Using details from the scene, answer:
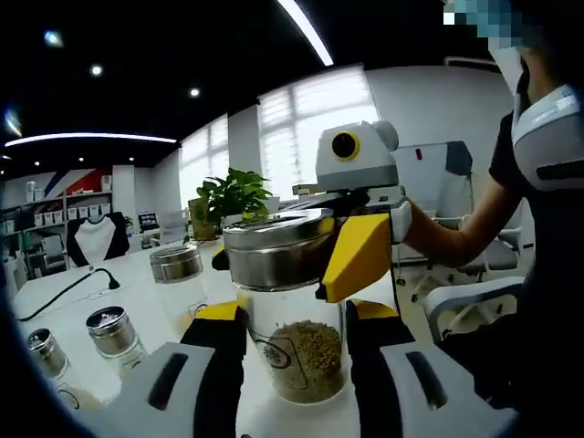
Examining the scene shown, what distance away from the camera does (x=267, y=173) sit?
271.9 cm

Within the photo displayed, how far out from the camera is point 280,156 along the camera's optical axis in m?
2.605

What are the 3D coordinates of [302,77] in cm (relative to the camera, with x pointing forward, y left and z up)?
(227.0, -6.1, 205.6)

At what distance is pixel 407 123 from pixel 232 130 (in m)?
2.660

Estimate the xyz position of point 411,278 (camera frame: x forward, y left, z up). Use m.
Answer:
(1.703, -1.190, -0.647)

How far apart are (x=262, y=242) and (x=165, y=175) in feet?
17.297

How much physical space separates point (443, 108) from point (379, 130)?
2524 millimetres

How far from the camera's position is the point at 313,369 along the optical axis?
0.078 metres

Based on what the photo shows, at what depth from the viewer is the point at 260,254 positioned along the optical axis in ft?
0.230

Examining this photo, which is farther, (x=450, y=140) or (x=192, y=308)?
(x=450, y=140)

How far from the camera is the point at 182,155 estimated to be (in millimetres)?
3602

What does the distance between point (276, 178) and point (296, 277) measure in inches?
105.23

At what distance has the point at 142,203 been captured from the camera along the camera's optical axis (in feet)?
12.811

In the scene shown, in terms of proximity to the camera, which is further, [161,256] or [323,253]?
[161,256]

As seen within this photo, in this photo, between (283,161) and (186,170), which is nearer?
(283,161)

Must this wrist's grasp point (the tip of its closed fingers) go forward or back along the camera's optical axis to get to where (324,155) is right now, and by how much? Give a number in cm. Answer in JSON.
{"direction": "forward", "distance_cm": 5.2}

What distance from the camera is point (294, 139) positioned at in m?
2.493

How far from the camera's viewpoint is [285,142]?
2.551 metres

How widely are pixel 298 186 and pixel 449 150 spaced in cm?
166.4

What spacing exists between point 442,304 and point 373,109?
240.1 cm

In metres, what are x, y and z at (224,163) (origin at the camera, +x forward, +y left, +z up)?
(3.059, 1.266, 0.926)

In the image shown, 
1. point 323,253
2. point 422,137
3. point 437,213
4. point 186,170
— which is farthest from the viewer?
point 186,170

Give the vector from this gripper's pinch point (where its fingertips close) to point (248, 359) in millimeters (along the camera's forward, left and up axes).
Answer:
(33, 50, -98)

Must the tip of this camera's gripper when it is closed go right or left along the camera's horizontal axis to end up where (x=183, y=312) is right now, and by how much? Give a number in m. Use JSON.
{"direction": "left", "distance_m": 0.104}

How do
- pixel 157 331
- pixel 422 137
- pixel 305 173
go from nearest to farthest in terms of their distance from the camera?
pixel 157 331, pixel 422 137, pixel 305 173

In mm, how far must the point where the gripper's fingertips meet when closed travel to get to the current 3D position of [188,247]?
117

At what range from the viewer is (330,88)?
2176 millimetres
